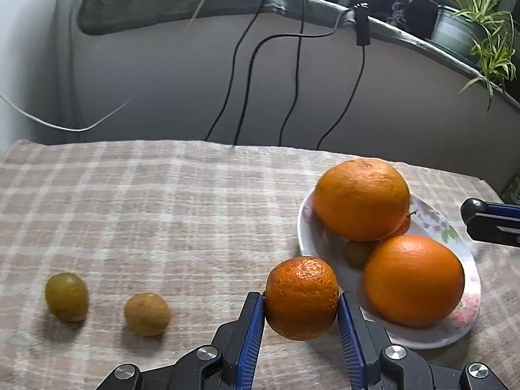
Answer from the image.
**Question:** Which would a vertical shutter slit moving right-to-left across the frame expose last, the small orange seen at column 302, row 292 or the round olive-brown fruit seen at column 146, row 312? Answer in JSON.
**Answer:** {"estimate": "the round olive-brown fruit"}

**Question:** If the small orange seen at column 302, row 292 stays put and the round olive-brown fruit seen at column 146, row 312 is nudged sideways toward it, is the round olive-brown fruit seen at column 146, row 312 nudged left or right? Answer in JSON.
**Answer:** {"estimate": "right"}

